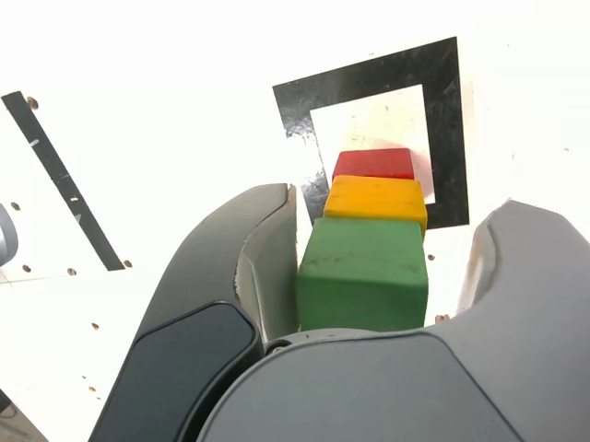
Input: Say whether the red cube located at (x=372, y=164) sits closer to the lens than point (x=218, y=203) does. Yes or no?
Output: Yes
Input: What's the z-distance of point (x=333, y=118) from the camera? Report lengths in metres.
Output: Approx. 0.205 m
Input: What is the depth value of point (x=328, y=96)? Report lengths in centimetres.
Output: Approx. 20.0 cm
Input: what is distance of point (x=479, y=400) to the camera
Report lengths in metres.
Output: Approx. 0.050 m
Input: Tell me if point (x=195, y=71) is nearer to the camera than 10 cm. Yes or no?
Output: No
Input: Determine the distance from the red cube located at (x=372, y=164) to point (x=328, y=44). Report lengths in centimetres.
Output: Approx. 6.7 cm
